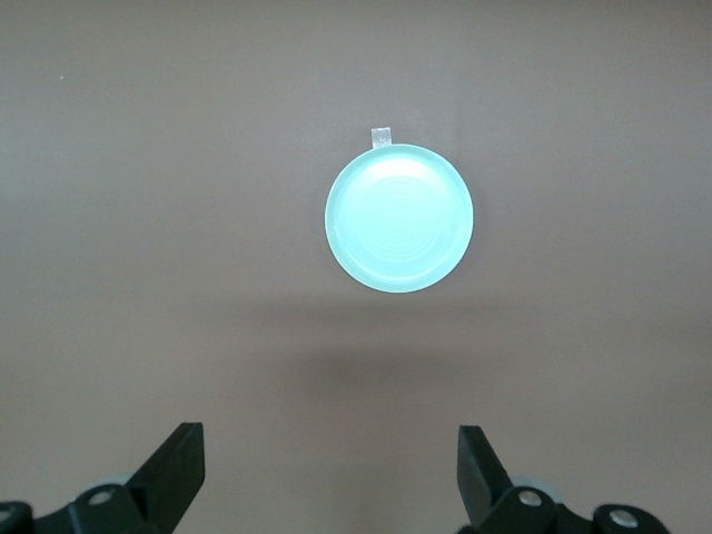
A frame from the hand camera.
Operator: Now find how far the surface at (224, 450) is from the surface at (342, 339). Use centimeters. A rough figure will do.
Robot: Around 24 centimeters.
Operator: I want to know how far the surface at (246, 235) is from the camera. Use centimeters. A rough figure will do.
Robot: 56 centimeters.
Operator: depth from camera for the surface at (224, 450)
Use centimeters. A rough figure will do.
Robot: About 61 centimeters.
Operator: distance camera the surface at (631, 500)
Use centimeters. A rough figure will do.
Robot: About 58 centimeters.
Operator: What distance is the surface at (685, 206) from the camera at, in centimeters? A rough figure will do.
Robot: The camera is 52 centimeters from the surface at (685, 206).
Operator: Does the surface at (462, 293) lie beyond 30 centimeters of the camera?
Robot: Yes.
